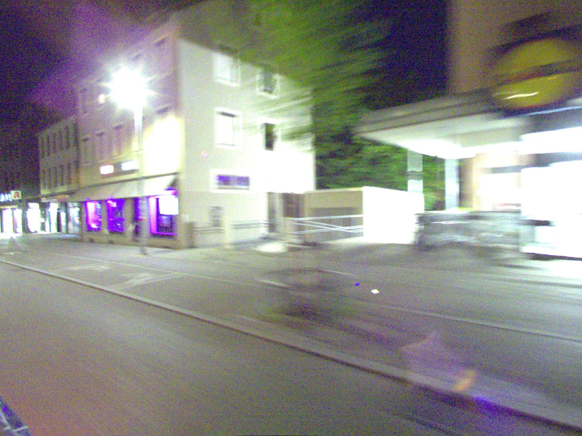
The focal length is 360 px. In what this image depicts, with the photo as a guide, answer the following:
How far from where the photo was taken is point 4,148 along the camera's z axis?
37.7 m

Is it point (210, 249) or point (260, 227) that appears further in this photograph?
point (260, 227)

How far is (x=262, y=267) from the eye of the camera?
927cm

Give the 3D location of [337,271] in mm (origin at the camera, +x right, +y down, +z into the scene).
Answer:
(1076, 1205, 8435)

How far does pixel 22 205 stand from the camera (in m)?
34.6

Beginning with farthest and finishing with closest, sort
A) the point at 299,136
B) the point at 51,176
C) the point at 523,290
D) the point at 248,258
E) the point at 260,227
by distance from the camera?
1. the point at 51,176
2. the point at 260,227
3. the point at 248,258
4. the point at 523,290
5. the point at 299,136

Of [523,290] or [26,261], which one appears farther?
[26,261]

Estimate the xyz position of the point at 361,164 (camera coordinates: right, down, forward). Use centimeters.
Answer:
(429, -318, 2225)

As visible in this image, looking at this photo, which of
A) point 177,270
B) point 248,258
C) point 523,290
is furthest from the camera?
point 248,258

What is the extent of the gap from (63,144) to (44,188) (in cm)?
740

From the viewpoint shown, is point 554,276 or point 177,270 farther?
point 177,270

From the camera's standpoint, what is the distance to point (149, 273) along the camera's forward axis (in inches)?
372

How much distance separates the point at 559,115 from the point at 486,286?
169 inches

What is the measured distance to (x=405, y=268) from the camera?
327 inches

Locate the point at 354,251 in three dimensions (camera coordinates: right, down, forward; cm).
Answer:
(196, 100, 1134)

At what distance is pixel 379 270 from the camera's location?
8.34m

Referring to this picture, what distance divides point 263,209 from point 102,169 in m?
9.19

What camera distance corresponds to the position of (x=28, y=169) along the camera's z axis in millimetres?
35009

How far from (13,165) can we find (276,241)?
34.3 m

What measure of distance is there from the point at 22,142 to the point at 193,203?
1203 inches

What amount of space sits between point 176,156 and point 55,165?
24870mm

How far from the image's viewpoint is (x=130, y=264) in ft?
36.8

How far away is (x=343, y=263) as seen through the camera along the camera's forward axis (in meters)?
9.43
